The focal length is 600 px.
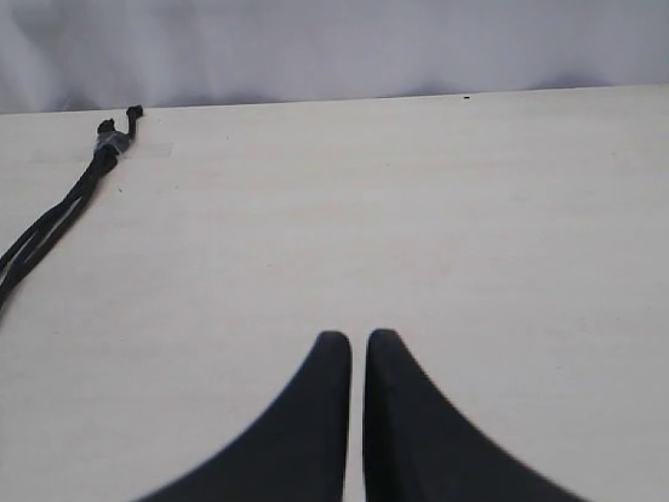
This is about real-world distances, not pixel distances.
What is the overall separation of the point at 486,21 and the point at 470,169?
0.20m

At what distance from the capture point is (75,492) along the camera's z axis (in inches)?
12.23

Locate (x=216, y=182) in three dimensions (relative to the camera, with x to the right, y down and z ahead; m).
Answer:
(-0.110, -0.064, 0.555)

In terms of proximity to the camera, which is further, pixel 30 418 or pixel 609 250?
pixel 609 250

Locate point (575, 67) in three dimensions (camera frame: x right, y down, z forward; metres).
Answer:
(0.278, -0.212, 0.685)

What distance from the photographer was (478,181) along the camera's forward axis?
0.54 metres

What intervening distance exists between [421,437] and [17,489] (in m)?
0.31

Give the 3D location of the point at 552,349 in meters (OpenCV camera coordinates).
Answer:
(0.134, 0.061, 0.371)

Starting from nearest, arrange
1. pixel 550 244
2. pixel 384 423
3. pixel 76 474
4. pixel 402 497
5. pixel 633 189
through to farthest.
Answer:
1. pixel 402 497
2. pixel 384 423
3. pixel 76 474
4. pixel 550 244
5. pixel 633 189

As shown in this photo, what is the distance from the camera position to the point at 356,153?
59.0 cm

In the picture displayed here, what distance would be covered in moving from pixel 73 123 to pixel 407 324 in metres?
0.48

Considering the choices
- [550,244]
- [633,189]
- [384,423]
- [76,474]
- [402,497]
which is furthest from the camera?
[633,189]

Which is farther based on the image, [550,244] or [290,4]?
[290,4]

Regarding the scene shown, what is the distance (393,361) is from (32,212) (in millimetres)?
507

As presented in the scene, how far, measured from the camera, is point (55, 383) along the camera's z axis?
1.212ft

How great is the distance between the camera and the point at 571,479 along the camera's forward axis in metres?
0.30

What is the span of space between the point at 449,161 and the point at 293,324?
25.5 cm

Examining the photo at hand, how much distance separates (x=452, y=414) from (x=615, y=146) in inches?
22.46

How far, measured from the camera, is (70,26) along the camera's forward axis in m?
0.65

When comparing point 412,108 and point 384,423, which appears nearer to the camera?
point 384,423

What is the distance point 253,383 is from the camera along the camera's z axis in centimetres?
36.1

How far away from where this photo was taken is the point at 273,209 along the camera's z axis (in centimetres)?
51.5

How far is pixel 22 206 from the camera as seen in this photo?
0.53 m
